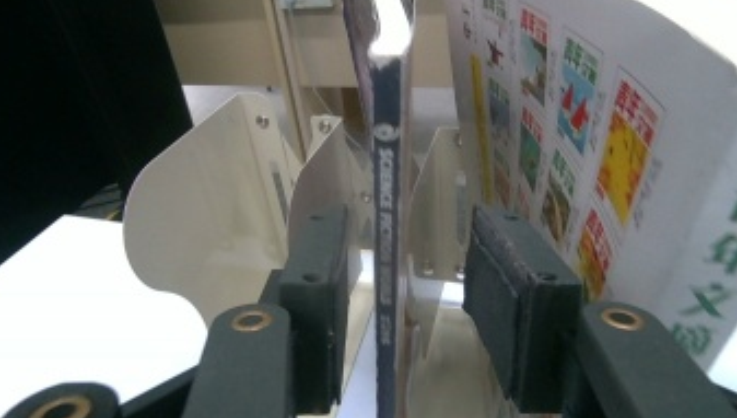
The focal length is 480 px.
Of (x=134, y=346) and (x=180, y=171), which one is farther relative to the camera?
(x=134, y=346)

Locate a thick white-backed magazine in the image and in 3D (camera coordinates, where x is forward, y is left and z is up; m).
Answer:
[580, 134], at (0.135, -0.060, 0.021)

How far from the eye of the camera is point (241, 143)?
0.336 metres

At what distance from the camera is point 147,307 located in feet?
1.325

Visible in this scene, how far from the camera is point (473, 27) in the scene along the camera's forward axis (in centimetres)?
20.9

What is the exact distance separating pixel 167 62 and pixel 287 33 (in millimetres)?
390

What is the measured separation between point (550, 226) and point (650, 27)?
0.084 m

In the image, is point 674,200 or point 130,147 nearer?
point 674,200

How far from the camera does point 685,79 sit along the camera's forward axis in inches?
3.26

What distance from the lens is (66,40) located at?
48.64 inches

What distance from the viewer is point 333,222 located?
94 mm

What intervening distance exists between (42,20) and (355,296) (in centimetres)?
130.3

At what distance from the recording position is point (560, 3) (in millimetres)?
135

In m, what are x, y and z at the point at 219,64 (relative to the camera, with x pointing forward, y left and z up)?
(1.665, 0.522, 0.506)

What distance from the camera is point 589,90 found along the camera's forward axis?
12.6cm

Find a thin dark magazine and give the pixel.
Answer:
[392, 200]

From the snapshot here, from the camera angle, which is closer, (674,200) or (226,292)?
(674,200)

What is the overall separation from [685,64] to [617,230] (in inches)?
1.70

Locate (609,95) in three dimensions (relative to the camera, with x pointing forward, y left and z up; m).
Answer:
(0.115, -0.058, 0.028)
